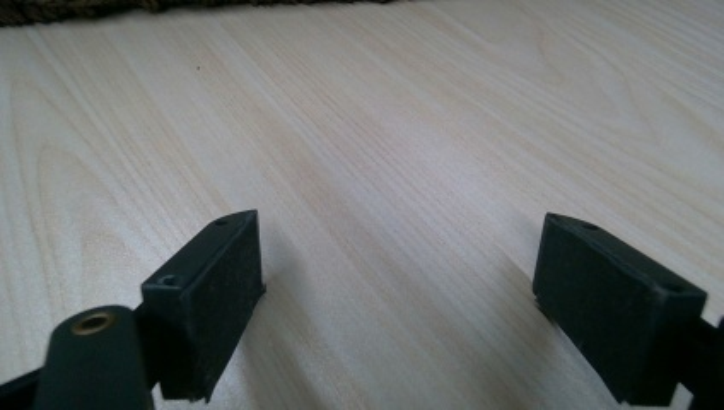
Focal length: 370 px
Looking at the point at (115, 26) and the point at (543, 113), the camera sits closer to the point at (543, 113).
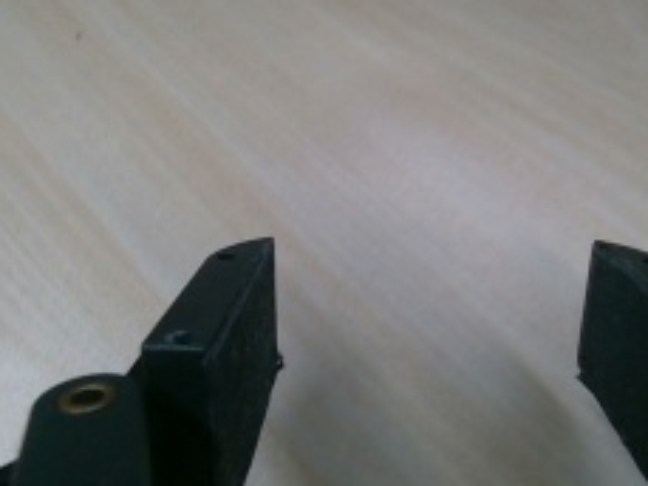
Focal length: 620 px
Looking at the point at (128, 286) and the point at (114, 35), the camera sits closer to the point at (128, 286).
